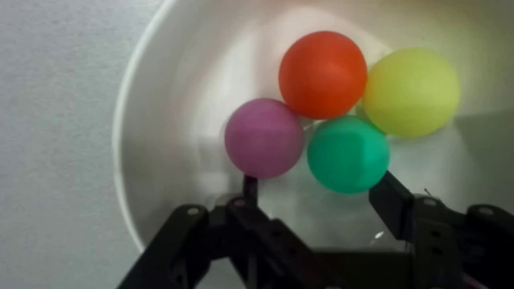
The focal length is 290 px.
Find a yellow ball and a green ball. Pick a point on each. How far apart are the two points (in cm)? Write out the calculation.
Yellow ball: at (411, 92), depth: about 12.2 cm
Green ball: at (348, 153), depth: about 13.2 cm
Difference across the image: about 3.4 cm
Depth difference = 13.2 - 12.2 = 1.0 cm
Straight-line distance = sqrt(difference across the image^2 + depth difference^2) = sqrt(3.4^2 + 1.0^2) = 3.5 cm
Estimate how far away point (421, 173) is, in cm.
17.1
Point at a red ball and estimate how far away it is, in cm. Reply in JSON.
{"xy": [323, 75], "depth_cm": 11.7}
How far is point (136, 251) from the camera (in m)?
0.211
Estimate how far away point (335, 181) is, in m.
0.139
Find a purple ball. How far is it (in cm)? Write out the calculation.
Position in the image: (264, 138)
Edges: (236, 110), (292, 167)
Apparent span = sqrt((292 - 236)^2 + (167 - 110)^2) = 80 px
Physical span: about 3.8 cm
Distance from the camera = focal length * physical span / apparent span = 290 * 3.8 / 80 = 13.8 cm
